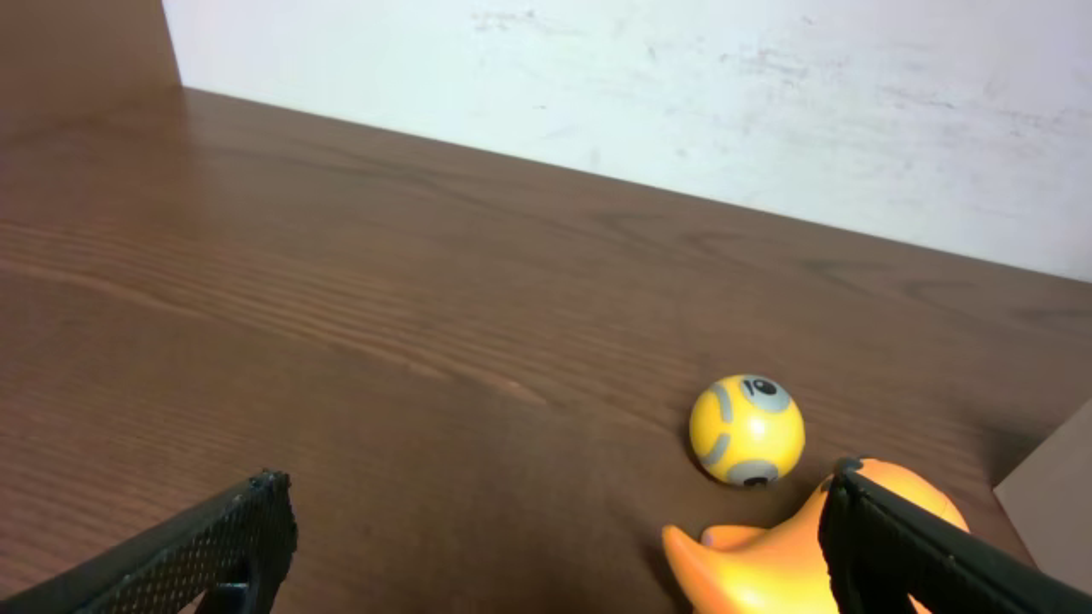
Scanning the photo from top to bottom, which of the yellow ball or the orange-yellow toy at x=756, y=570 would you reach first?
the yellow ball
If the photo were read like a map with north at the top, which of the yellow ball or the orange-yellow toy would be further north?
the yellow ball
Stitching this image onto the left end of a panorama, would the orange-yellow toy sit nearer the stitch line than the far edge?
yes
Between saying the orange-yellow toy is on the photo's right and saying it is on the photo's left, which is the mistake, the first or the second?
the second
